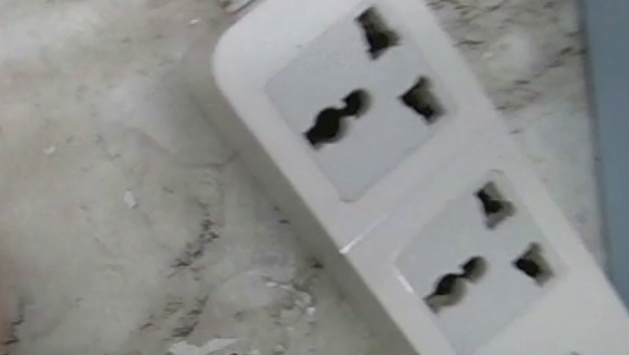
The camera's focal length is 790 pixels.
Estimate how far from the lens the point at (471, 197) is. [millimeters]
195 millimeters.

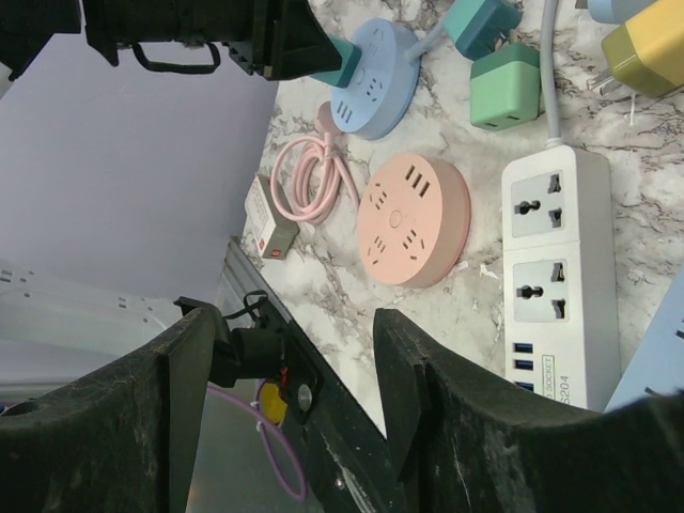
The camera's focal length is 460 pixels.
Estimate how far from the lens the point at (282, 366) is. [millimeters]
569 millimeters.

